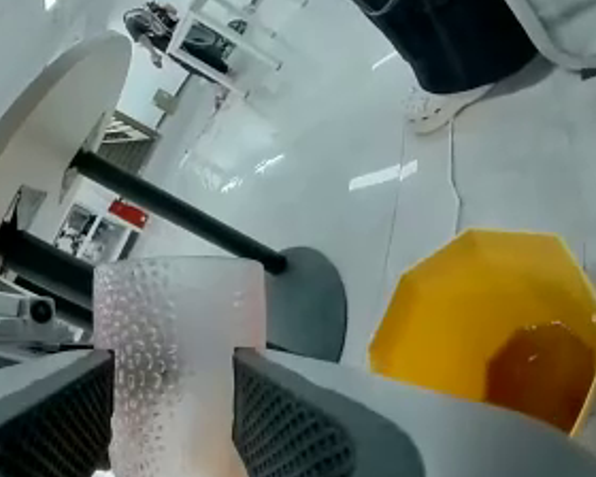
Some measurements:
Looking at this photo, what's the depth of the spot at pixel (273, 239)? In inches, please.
48.1
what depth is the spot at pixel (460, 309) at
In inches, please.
16.0
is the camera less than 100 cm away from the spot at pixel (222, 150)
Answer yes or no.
no
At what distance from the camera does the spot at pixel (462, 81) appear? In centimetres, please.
65.1
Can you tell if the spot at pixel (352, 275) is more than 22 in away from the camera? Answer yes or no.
yes
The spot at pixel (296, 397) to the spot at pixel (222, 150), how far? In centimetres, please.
246.4
